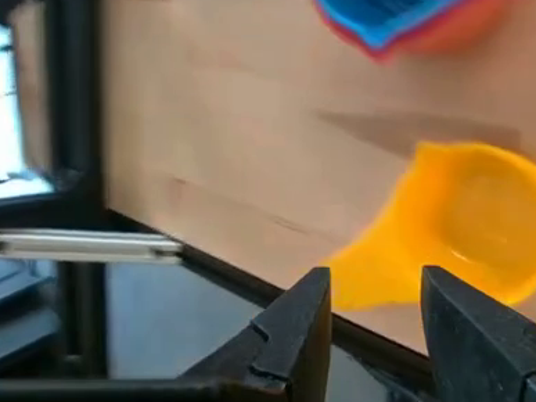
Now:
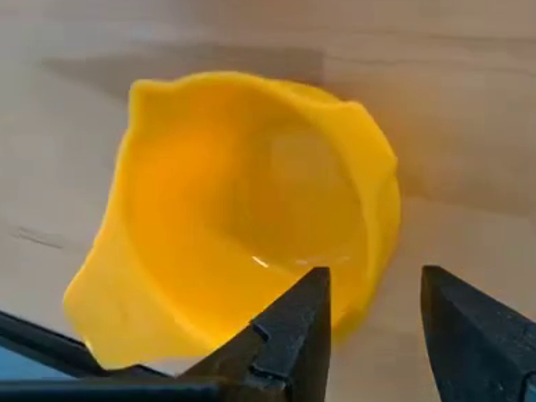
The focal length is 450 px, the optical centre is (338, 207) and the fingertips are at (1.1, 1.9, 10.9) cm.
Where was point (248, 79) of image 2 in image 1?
[490, 149]
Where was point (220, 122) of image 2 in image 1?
[454, 167]
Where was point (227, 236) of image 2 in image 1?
[441, 236]
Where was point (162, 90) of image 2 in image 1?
[439, 151]
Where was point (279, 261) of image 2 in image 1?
[469, 256]
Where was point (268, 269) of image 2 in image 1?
[464, 260]
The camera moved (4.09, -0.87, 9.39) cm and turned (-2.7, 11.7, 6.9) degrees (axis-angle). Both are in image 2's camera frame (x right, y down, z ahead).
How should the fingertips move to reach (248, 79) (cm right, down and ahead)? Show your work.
In image 1: (490, 149)
Lens distortion: small
Without the rotation = (490, 149) rotated by (2.7, -11.7, -6.9) degrees = (385, 118)
Shift in x = 385 - 248 = 137 px
Pixels from centre = 385 - 338 = 47 px
Depth = (focal length * move right - pixels from centre * move ahead) / shift = (450 * 4.09 - 47 * 9.39) / 137 = (1840.5 - 441.33) / 137 = 1399.17 / 137 = 10.2 cm
Right of the camera = (x - centre x) * depth / focal length = (248 - 338) * 10.2 / 450 = -2.0 cm
Down from the camera = (y - centre y) * depth / focal length = (79 - 207) * 10.2 / 450 = -2.9 cm
Offset = (right, down, depth) - fingertips = (-2.0, -2.9, 10.2) - (1.1, 1.9, 10.9) = (-3.1, -4.8, -0.7) cm
Between the fingers? no
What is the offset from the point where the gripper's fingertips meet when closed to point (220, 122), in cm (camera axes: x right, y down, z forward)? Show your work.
In image 1: (454, 167)
Lens distortion: small
Without the rotation = (454, 167) rotated by (2.7, -11.7, -6.9) degrees = (354, 139)
Shift in x = 354 - 220 = 134 px
Pixels from centre = 354 - 338 = 16 px
Depth = (focal length * move right - pixels from centre * move ahead) / shift = (450 * 4.09 - 16 * 9.39) / 134 = (1840.5 - 150.24) / 134 = 1690.26 / 134 = 12.6 cm
Right of the camera = (x - centre x) * depth / focal length = (220 - 338) * 12.6 / 450 = -3.3 cm
Down from the camera = (y - centre y) * depth / focal length = (122 - 207) * 12.6 / 450 = -2.4 cm
Offset = (right, down, depth) - fingertips = (-3.3, -2.4, 12.6) - (1.1, 1.9, 10.9) = (-4.4, -4.3, 1.7) cm
Between the fingers? no
